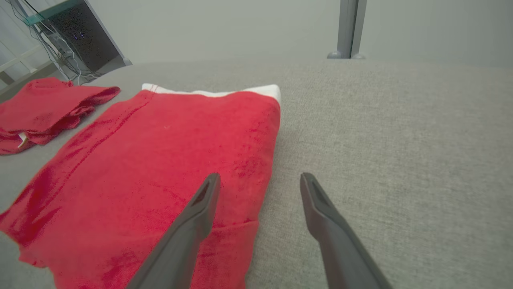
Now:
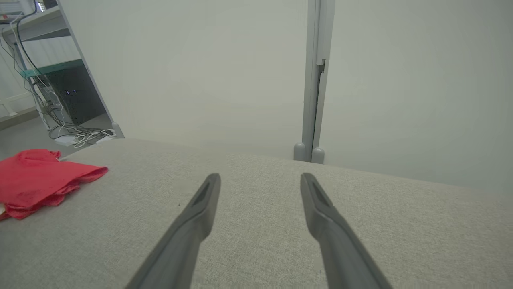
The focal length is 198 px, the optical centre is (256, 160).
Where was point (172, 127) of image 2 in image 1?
[185, 53]
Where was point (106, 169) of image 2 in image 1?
[117, 89]
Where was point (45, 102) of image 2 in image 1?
[58, 52]
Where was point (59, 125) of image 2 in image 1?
[77, 74]
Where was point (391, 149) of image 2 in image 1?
[456, 45]
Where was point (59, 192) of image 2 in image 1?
[73, 113]
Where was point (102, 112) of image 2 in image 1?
[115, 55]
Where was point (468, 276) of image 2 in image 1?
out of view
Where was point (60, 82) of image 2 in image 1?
[66, 26]
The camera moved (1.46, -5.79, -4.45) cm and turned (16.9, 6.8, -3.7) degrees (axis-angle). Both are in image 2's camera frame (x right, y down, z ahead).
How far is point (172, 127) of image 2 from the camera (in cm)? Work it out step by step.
In image 1: (185, 53)
Lens distortion: small
Without the rotation = (185, 53) rotated by (-16.9, -6.8, 3.7) degrees = (172, 112)
Shift in y = 112 - 127 = -15 px
Pixels from centre = 112 - 160 = -48 px
Depth = (focal length * move down - pixels from centre * move ahead) / shift = (198 * (-5.79) - (-48) * (-4.45)) / (-15) = (-1146.42 - 213.6) / (-15) = -1360.02 / (-15) = 90.7 cm
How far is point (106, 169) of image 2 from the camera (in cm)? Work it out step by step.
In image 1: (117, 89)
Lens distortion: small
Without the rotation = (117, 89) rotated by (-16.9, -6.8, 3.7) degrees = (93, 137)
Shift in y = 137 - 169 = -32 px
Pixels from centre = 137 - 160 = -23 px
Depth = (focal length * move down - pixels from centre * move ahead) / shift = (198 * (-5.79) - (-23) * (-4.45)) / (-32) = (-1146.42 - 102.35) / (-32) = -1248.77 / (-32) = 39.0 cm
